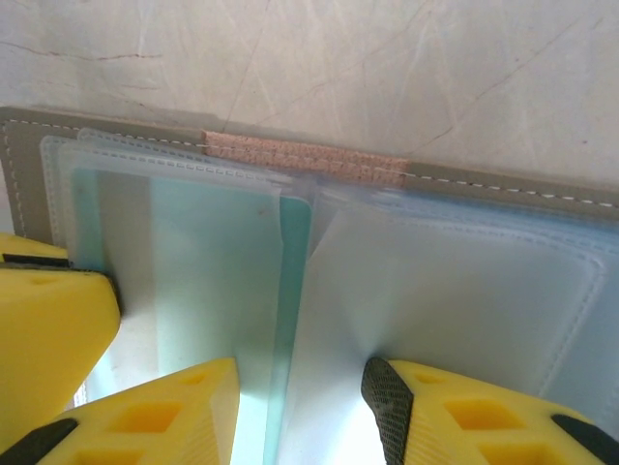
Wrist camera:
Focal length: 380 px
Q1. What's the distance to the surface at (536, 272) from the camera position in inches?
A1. I'd estimate 2.8 inches.

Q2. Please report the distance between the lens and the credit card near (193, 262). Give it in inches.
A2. Roughly 3.4 inches.

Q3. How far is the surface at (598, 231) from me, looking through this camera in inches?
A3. The camera is 2.7 inches from the surface at (598, 231).

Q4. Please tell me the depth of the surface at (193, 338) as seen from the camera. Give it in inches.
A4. Around 3.7 inches.

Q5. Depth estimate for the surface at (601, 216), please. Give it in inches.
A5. Roughly 2.8 inches from the viewpoint.

